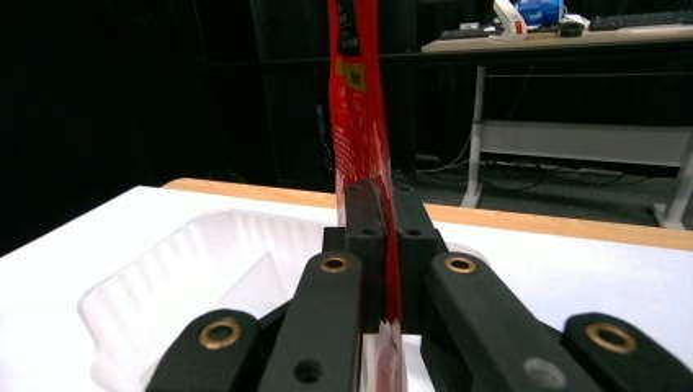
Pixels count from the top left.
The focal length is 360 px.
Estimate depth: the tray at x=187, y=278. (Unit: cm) 28.7 cm.
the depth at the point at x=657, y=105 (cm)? 133.6 cm.
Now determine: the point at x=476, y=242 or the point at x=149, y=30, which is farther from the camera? The point at x=149, y=30.
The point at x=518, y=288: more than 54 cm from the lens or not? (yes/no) No.
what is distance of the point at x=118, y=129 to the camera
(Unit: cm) 113.6 cm.
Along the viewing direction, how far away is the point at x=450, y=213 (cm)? 44.4 cm.
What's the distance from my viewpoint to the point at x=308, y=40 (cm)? 144.3 cm.
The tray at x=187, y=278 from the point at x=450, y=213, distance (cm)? 30.6 cm.
